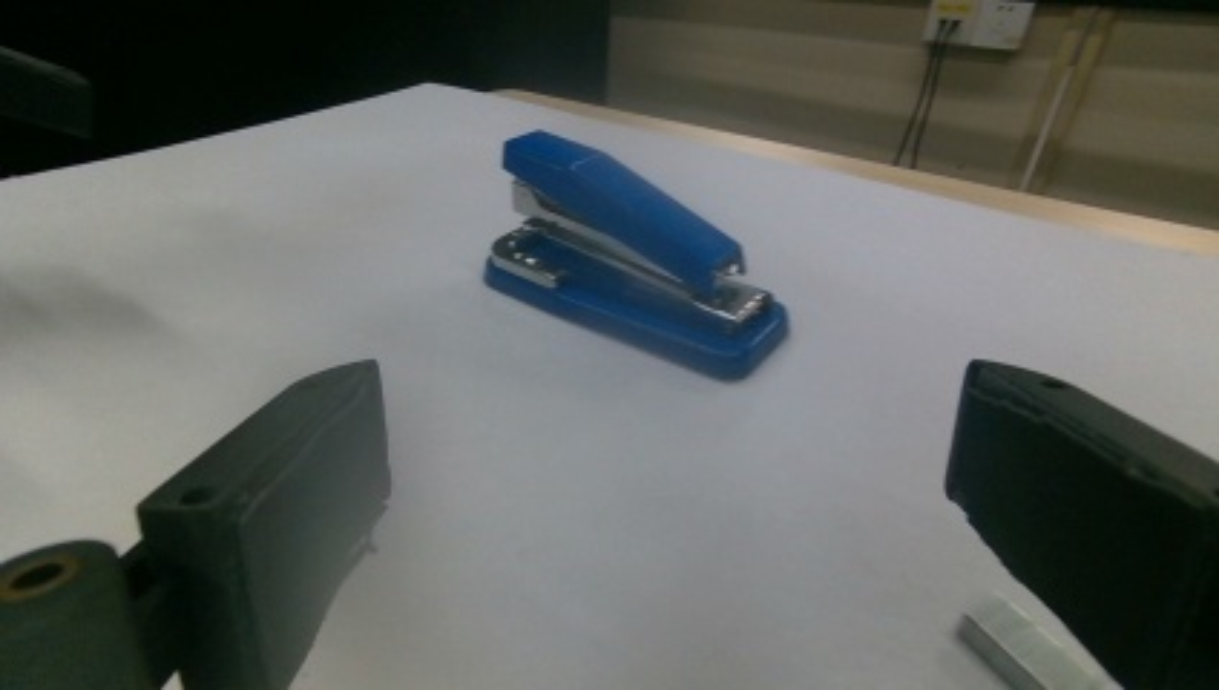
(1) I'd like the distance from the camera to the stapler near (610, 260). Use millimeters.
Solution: 255 millimeters
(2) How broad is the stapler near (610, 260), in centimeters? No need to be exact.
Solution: 6 centimeters
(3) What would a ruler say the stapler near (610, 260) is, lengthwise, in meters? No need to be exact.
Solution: 0.13 meters
